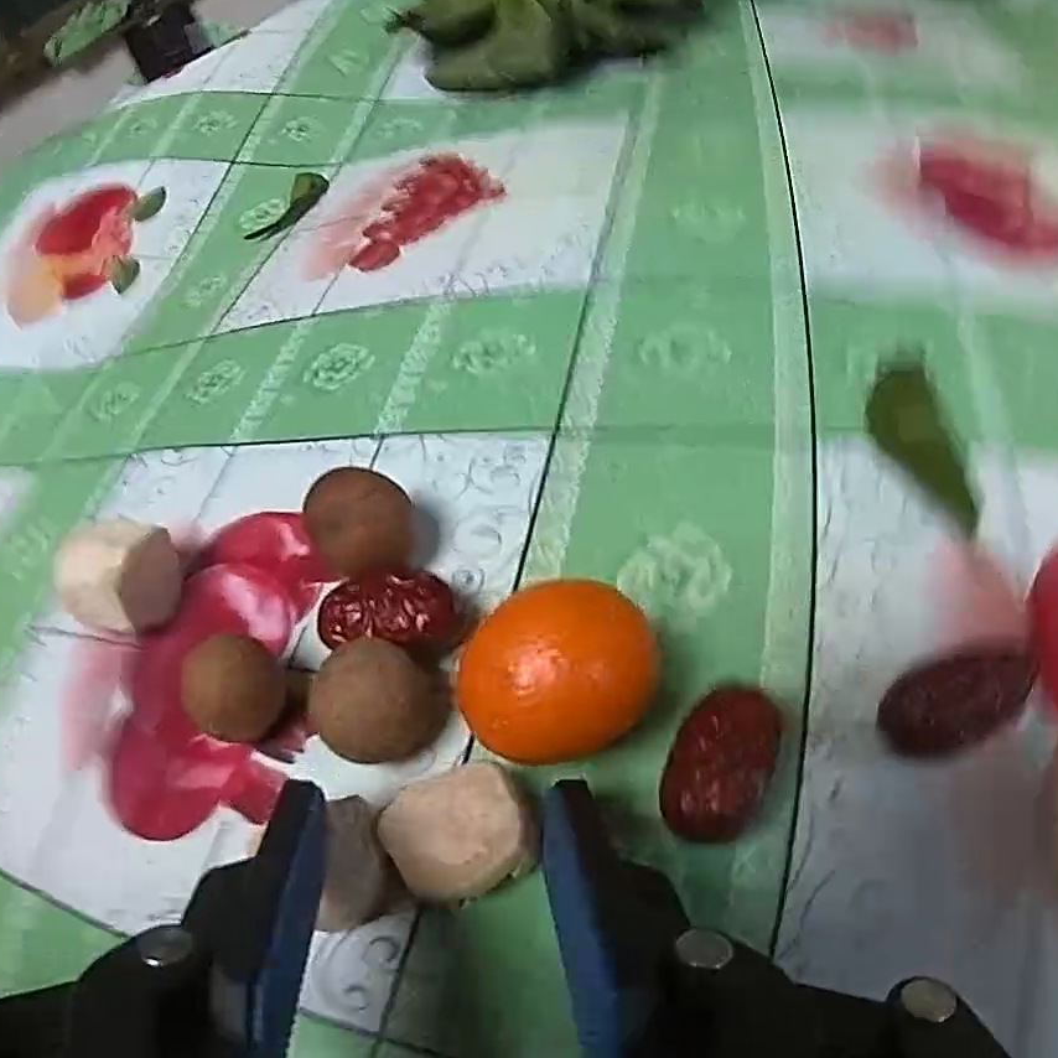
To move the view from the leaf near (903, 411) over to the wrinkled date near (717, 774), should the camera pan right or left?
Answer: left
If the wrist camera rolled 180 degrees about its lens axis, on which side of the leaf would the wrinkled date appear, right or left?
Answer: right
